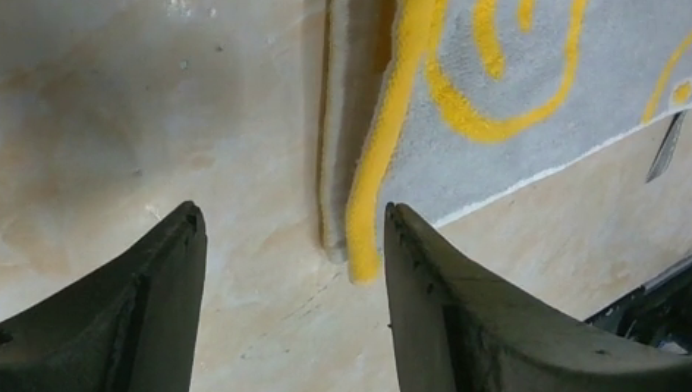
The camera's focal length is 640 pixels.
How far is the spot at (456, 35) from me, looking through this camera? It's roughly 176 mm from the lens.
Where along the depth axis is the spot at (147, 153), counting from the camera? Maybe 150 mm.
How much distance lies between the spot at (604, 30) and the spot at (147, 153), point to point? The distance is about 177 mm.
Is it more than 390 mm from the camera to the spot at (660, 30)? Nope.
